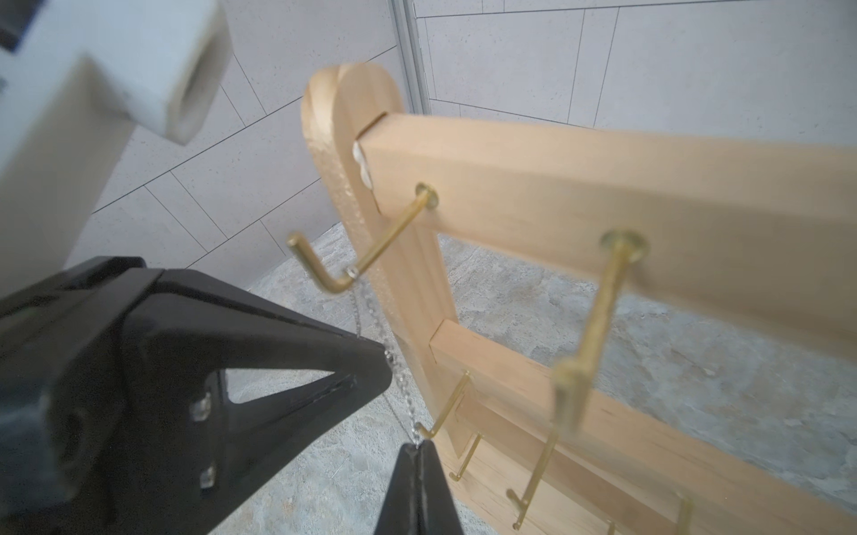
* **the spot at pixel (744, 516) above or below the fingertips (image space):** below
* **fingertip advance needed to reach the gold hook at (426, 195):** 0.8 cm
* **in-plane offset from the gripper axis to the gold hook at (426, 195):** right by 0.2 cm and up by 7.4 cm
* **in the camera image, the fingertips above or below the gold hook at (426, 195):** below
